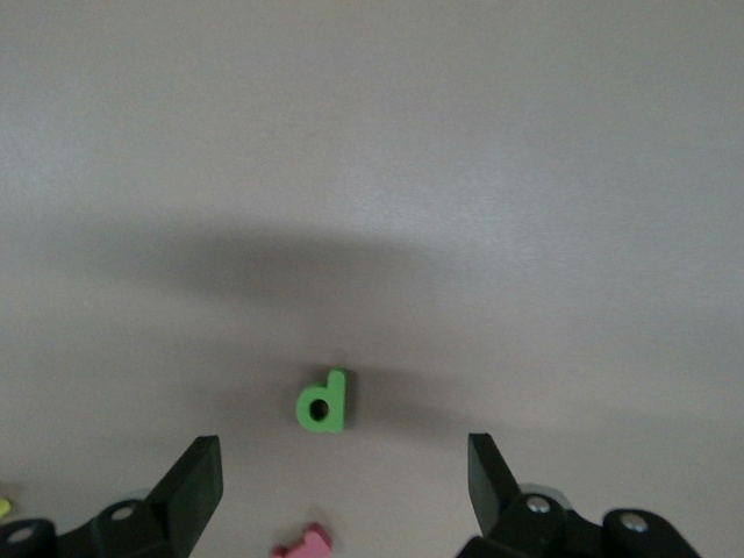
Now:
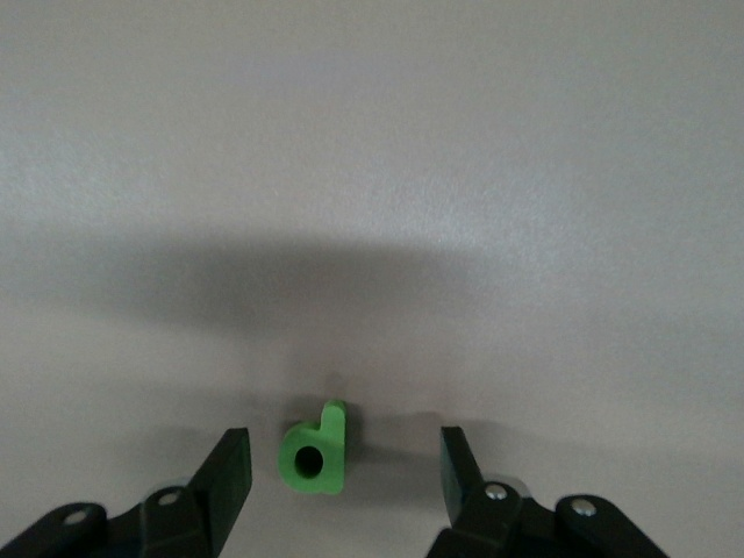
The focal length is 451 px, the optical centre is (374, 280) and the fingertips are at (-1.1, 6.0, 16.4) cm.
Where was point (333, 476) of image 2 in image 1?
[336, 420]
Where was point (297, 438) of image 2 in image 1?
[310, 393]
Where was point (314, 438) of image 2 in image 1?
[323, 393]
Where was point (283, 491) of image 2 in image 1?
[298, 429]
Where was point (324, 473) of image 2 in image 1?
[330, 418]
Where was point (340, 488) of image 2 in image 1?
[341, 430]
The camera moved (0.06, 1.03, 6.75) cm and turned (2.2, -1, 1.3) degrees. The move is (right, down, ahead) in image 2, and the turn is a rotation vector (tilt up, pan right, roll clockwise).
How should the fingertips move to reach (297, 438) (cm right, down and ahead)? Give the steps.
Same point in image 1: (310, 393)
Lens distortion: small, but the shift is too small to rely on once the turn is undone
Depth by eye ≈ 16.0 cm
Right of the camera = (x - centre x) × depth / focal length = (297 - 374) × 16.0 / 451 = -2.7 cm
Down from the camera = (y - centre y) × depth / focal length = (438 - 280) × 16.0 / 451 = 5.6 cm
From the fingertips = (right, down, depth) - fingertips = (-2.7, 5.6, 16.0) - (-1.1, 6.0, 16.4) = (-1.6, -0.4, -0.4) cm
Between the fingers? yes
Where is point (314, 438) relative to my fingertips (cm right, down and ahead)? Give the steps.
Same point in image 1: (323, 393)
Lens distortion: small
With the camera's turn undone = (323, 393) rotated by (-2.2, 1, -1.3) degrees = (333, 412)
Disparity in y = 412 - 438 = -26 px
Pixels from centre = 412 - 280 = 132 px
Depth = (focal length × move down - pixels from centre × move ahead) / disparity = (451 × 1.03 - 132 × 6.75) / (-26) = (464.53 - 891) / (-26) = -426.47 / (-26) = 16.4 cm
Right of the camera = (x - centre x) × depth / focal length = (314 - 374) × 16.4 / 451 = -2.2 cm
Down from the camera = (y - centre y) × depth / focal length = (438 - 280) × 16.4 / 451 = 5.7 cm
From the fingertips = (right, down, depth) - fingertips = (-2.2, 5.7, 16.4) - (-1.1, 6.0, 16.4) = (-1.1, -0.3, 0.0) cm
Between the fingers? yes
